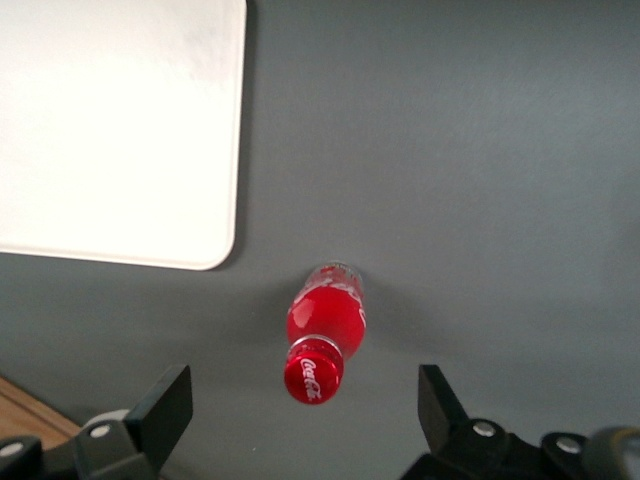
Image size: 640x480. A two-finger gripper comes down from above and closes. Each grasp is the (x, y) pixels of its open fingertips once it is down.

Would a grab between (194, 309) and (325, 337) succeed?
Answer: No

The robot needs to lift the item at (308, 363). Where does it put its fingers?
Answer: [[271, 343], [363, 362]]

